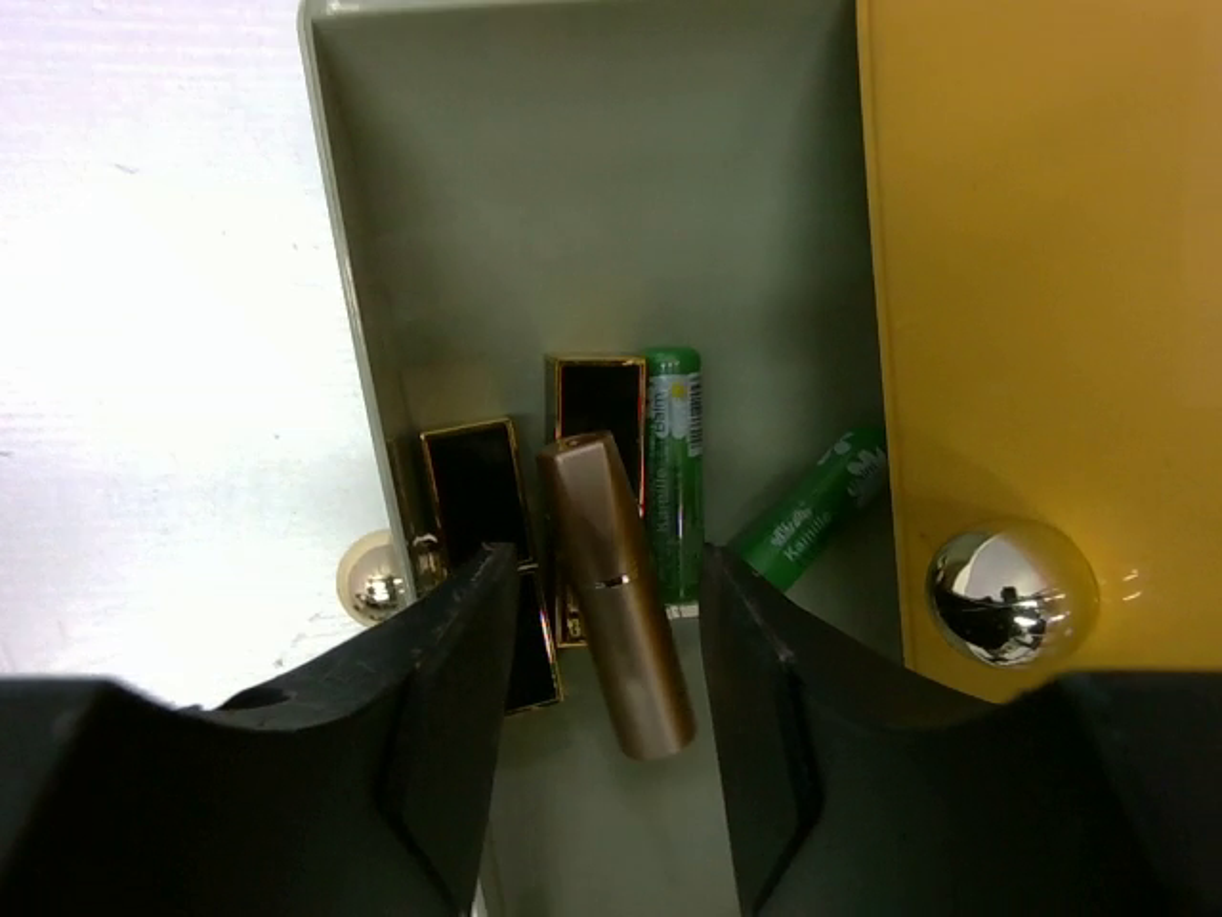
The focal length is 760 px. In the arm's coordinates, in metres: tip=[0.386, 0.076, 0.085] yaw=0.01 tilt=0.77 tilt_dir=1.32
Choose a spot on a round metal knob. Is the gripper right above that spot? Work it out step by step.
Round metal knob: pixel (1012, 591)
Where the gripper would land: (580, 534)
Error right in the image: about 0.047 m
Error up in the image: about 0.007 m (measured in the arm's xy plane; from this camera angle, the point appears below the landing spot)
Image right, in the arm's axes = (cos(yaw), sin(yaw)) = (cos(0.01), sin(0.01)) = (1.000, 0.010)
Image up, in the arm's axes = (-sin(yaw), cos(yaw)) = (-0.010, 1.000)
Move = error right * image right + error up * image up = 0.047 * (1.000, 0.010) + 0.007 * (-0.010, 1.000) = (0.047, 0.007) m
New position = tip + move = (0.386, 0.076) + (0.047, 0.007) = (0.433, 0.083) m
Length of the move = sqrt(0.047^2 + 0.007^2) = 0.048 m
Lined up (within 0.02 m)? 0.048 >= 0.02, so no
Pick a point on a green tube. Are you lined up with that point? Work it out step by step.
Green tube: pixel (783, 543)
Where the gripper would land: (580, 534)
Error right in the image: about 0.062 m
Error up in the image: about -0.011 m
Image right, in the arm's axes = (cos(yaw), sin(yaw)) = (cos(0.01), sin(0.01)) = (1.000, 0.010)
Image up, in the arm's axes = (-sin(yaw), cos(yaw)) = (-0.010, 1.000)
Move = error right * image right + error up * image up = 0.062 * (1.000, 0.010) + (-0.011) * (-0.010, 1.000) = (0.062, -0.010) m
New position = tip + move = (0.386, 0.076) + (0.062, -0.010) = (0.448, 0.066) m
Length of the move = sqrt(0.062^2 + (-0.010)^2) = 0.063 m
Lined up (within 0.02 m)? 0.063 >= 0.02, so no
